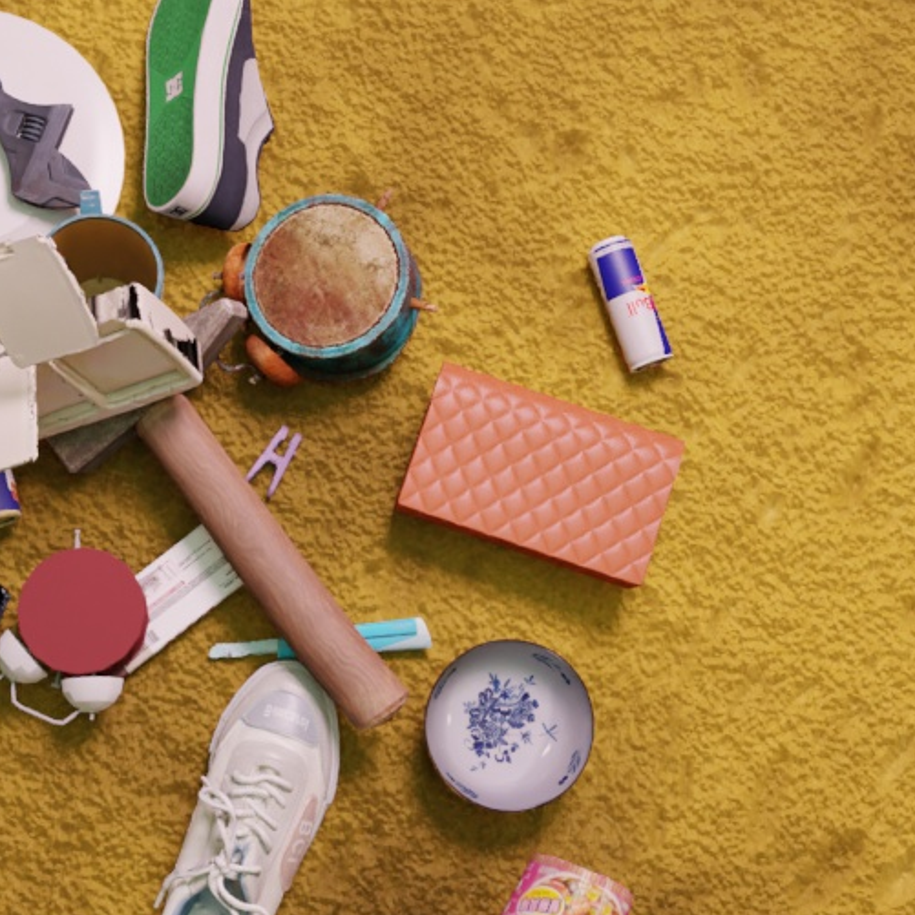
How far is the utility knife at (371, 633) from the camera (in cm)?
114.2
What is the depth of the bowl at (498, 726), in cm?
112.4
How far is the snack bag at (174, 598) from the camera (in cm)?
114.0
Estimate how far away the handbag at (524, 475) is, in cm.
114.8
